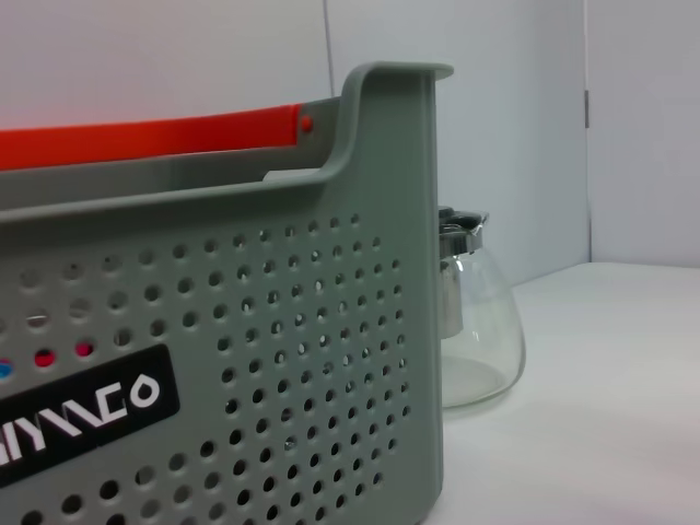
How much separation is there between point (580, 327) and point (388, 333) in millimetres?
360

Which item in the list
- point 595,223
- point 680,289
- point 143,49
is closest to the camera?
point 143,49

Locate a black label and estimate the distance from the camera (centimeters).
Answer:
(77, 416), 17.8 centimeters

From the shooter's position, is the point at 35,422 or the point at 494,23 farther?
the point at 494,23

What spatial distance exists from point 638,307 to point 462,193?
0.195 meters

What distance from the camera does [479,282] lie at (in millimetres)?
423

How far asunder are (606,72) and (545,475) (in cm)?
59.0

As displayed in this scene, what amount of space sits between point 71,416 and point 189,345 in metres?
0.037

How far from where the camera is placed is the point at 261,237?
220 millimetres

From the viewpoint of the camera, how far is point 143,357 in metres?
0.189

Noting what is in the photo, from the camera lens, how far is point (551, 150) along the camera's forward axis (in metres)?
0.762

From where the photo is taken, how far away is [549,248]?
0.776 meters

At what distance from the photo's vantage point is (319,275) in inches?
9.17

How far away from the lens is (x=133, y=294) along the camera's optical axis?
0.611 ft

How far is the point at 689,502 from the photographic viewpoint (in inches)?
11.74

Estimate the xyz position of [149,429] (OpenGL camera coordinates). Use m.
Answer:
(-0.056, -0.047, -0.192)

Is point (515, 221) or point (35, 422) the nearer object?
point (35, 422)

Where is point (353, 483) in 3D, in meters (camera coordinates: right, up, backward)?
(0.004, -0.082, -0.252)
